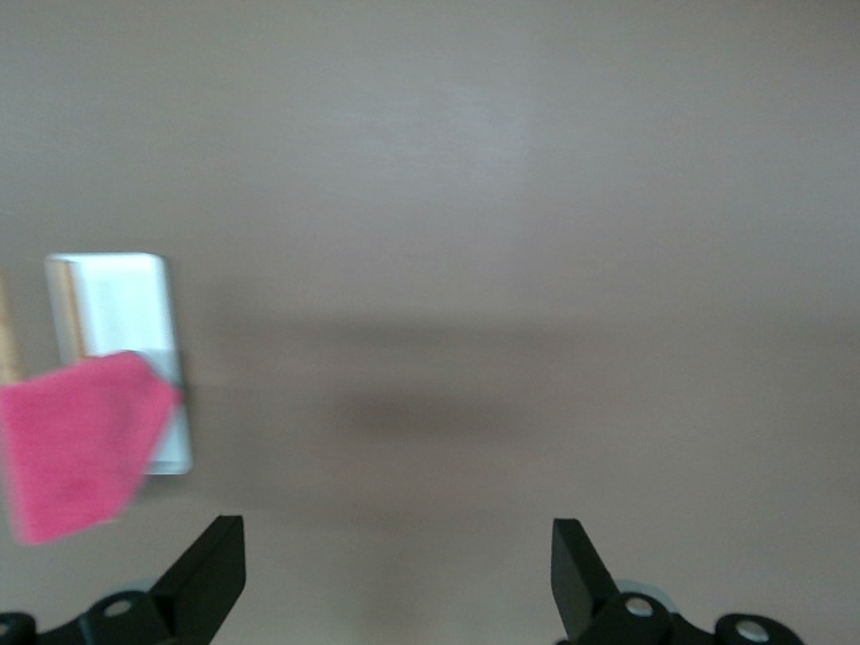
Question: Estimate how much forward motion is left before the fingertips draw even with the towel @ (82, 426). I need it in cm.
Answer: 26.8cm.

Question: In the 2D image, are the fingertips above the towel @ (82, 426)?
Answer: No.

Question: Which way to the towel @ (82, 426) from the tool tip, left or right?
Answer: Left.

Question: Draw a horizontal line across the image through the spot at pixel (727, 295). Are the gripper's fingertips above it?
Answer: No.

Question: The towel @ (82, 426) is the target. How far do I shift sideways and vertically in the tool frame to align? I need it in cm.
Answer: Left: 28.7cm and down: 4.5cm.

